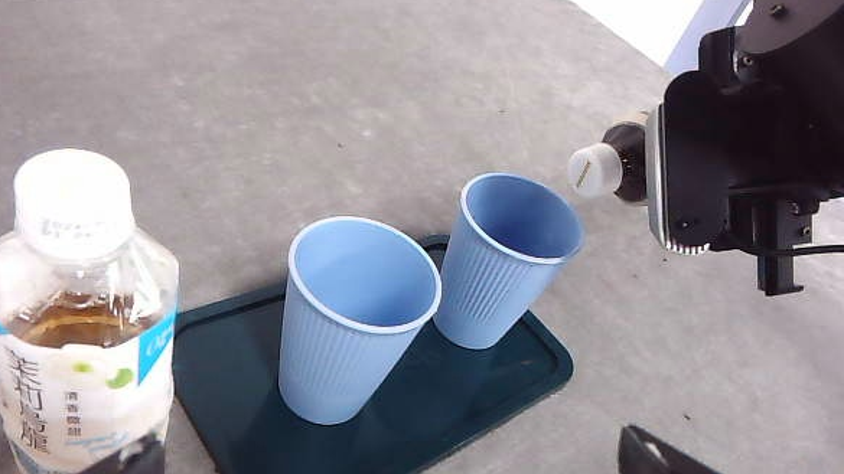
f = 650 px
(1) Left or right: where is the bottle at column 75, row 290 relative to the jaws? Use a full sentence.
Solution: The side of the gripper that the bottle at column 75, row 290 is on is the left.
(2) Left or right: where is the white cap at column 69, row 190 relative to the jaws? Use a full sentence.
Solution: The side of the gripper that the white cap at column 69, row 190 is on is the left.
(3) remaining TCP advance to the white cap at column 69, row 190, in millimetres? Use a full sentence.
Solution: Counting only the direction the gripper points, the white cap at column 69, row 190 is ahead of the jaw tips by 79 millimetres.
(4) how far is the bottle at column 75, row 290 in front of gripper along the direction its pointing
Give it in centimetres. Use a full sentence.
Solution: For the fingertips to be even with the bottle at column 75, row 290, the arm must advance 8.4 centimetres.
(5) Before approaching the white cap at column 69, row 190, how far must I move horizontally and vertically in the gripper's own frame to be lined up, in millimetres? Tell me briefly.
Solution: It's 92 millimetres to the left and 33 millimetres up.
